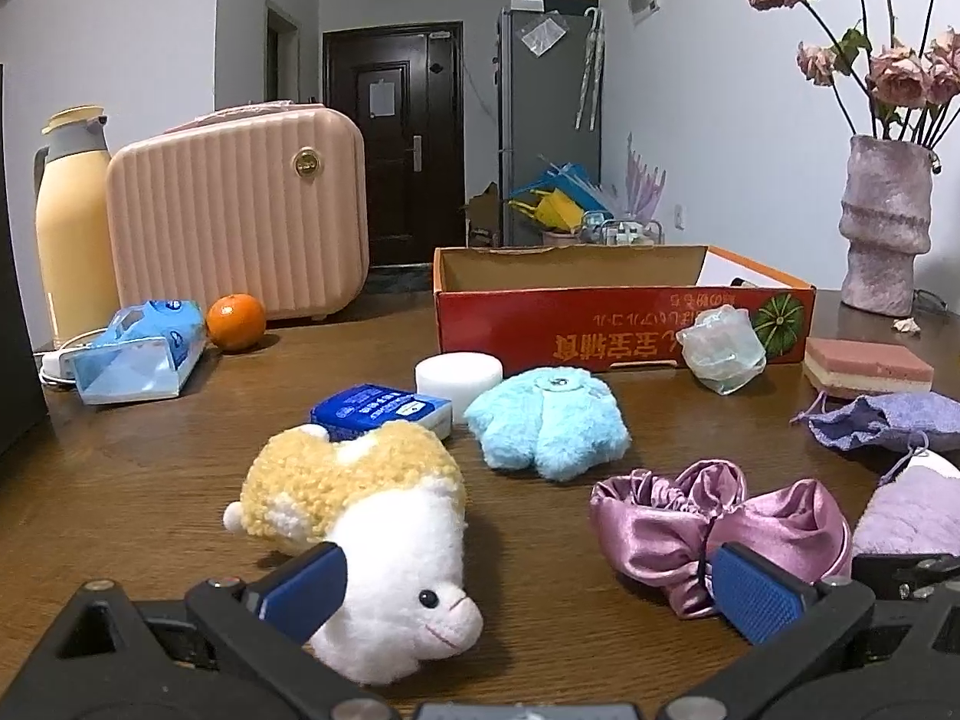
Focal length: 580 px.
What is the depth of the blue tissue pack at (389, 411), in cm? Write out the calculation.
Actual size ≈ 8.9 cm
Edge pixels: (310, 412), (451, 411)
Size in pixels = √((451 - 310)² + (412 - 411)²) = 141 px
Depth = focal length × actual size / size in pixels = 580 × 8.9 / 141 = 36.6 cm
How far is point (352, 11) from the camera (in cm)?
378.9
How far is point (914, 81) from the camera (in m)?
0.430
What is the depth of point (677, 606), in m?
0.213
